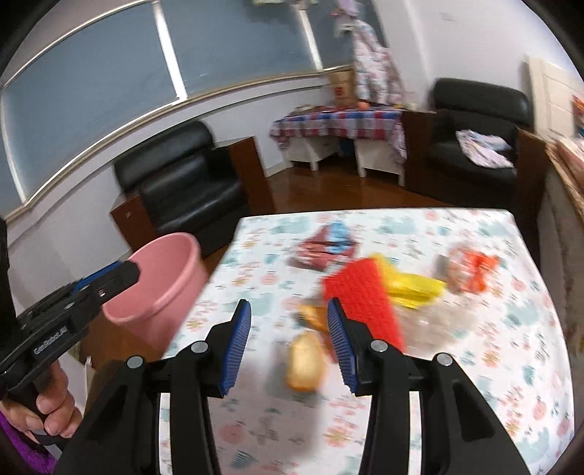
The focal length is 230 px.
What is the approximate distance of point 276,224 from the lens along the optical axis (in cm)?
40.5

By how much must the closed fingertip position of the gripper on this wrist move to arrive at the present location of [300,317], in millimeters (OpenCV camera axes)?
(10, 44, 122)

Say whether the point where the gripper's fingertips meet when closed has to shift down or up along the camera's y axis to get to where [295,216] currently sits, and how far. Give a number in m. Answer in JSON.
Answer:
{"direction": "up", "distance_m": 0.093}

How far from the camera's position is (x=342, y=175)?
69.32 inches

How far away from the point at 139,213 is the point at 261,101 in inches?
61.23

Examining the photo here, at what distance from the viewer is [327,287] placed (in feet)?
0.684

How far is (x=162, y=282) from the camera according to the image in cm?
45.3

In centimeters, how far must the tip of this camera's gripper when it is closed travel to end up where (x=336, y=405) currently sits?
11.4

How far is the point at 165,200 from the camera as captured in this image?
1.313 meters

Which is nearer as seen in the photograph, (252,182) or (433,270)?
(433,270)

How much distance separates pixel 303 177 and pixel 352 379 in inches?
79.09

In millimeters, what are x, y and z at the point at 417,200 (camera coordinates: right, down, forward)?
(796, -301, 1232)

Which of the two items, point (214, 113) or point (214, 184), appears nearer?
point (214, 184)

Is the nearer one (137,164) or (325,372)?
(325,372)

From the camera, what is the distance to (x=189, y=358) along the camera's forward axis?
69mm

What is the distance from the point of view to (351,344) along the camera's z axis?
0.268 feet

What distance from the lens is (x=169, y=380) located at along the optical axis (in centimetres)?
6.2

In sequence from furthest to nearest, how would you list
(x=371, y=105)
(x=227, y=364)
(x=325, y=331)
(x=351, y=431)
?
(x=371, y=105) > (x=325, y=331) > (x=351, y=431) > (x=227, y=364)

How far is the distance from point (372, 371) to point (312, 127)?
1900 mm

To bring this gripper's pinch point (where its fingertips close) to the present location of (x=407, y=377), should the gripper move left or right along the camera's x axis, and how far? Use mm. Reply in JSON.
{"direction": "right", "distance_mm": 38}

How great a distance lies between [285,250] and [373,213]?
0.157 metres

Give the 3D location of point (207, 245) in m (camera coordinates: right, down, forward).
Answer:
(-0.480, -0.017, 1.236)

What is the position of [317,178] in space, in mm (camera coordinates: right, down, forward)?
(223, -594, 1844)

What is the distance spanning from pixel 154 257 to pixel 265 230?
26.4 centimetres

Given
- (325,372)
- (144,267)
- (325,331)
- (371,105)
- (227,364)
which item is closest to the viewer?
(227,364)

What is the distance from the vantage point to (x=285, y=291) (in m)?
0.289

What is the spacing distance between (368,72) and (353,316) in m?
1.763
